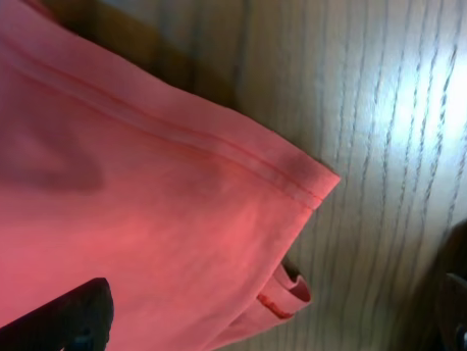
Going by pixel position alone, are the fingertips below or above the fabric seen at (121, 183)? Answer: In the 2D image, the fingertips are below the fabric seen at (121, 183).
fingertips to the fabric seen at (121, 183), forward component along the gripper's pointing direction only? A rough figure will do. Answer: 2 inches forward.
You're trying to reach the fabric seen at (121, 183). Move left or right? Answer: Hmm, left.
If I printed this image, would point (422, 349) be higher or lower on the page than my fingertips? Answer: Point (422, 349) is lower in the image.
